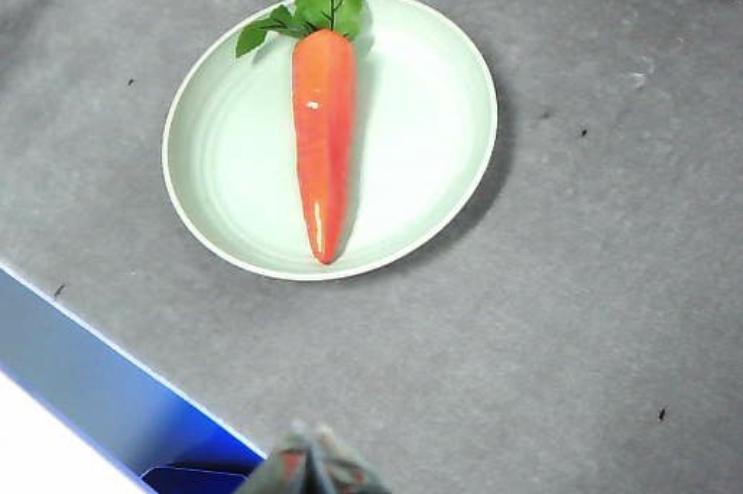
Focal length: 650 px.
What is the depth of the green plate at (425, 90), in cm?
37.8
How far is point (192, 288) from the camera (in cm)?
39.2
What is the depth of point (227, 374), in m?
0.37
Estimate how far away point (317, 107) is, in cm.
37.8
